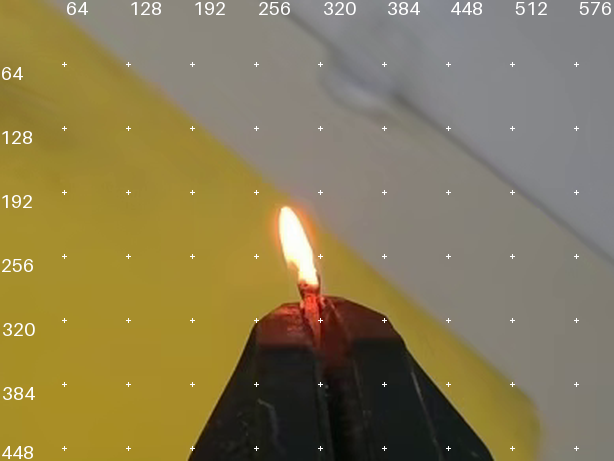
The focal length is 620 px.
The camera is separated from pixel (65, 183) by 30.8cm.
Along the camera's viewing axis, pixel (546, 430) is 36.3cm out.
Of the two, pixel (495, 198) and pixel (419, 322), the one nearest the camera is pixel (419, 322).
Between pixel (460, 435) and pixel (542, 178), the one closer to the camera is pixel (460, 435).
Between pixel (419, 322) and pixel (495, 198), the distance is 20.5cm.
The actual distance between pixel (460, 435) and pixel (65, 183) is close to 28.2cm.
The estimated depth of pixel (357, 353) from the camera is 7.4cm.
